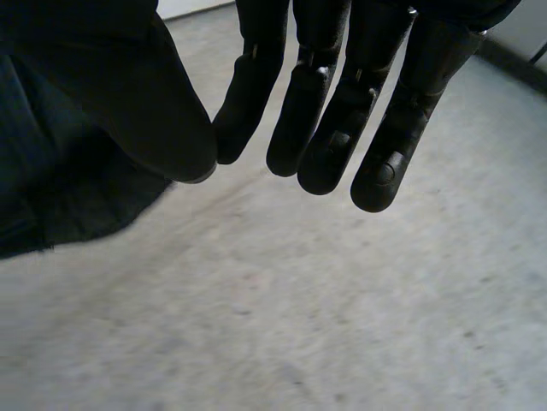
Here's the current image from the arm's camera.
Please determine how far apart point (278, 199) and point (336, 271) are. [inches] approx. 7.0 in
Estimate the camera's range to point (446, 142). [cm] approx. 87.6 cm
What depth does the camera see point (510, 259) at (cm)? approx. 69.2 cm
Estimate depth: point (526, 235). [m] approx. 0.740 m
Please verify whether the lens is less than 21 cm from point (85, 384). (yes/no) no
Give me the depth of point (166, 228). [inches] approx. 23.2 in
